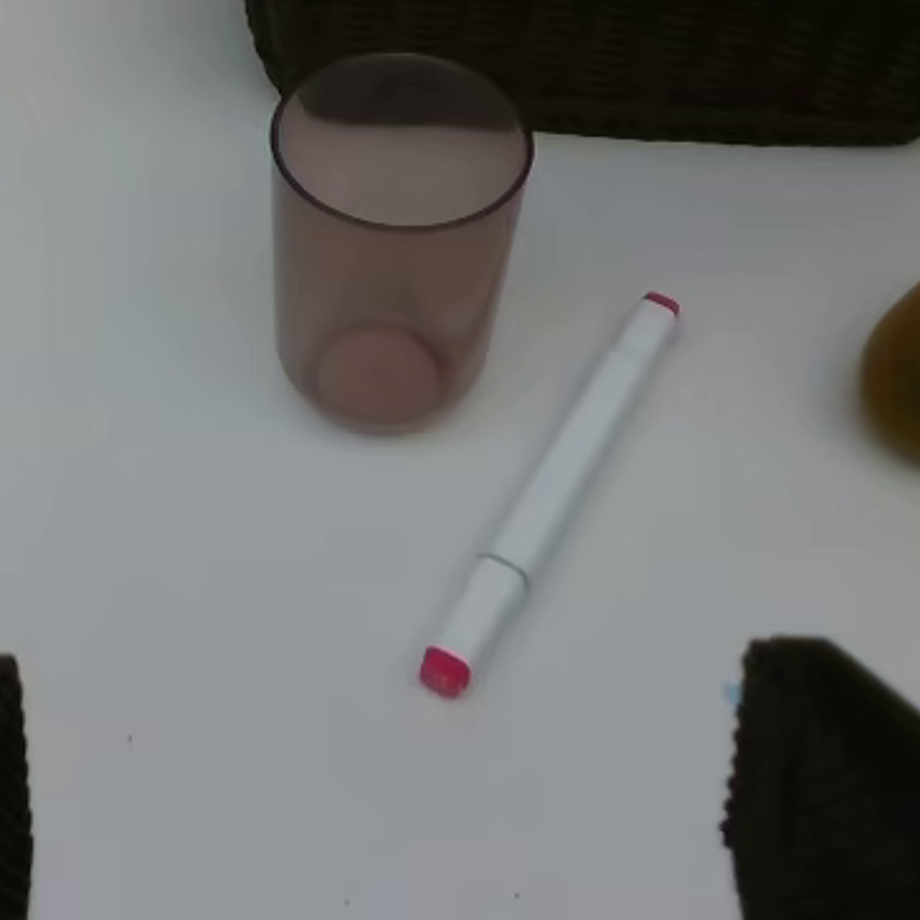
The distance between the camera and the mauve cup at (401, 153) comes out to 43 centimetres.
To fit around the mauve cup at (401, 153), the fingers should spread 6 centimetres.
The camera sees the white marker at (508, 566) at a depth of 44 centimetres.
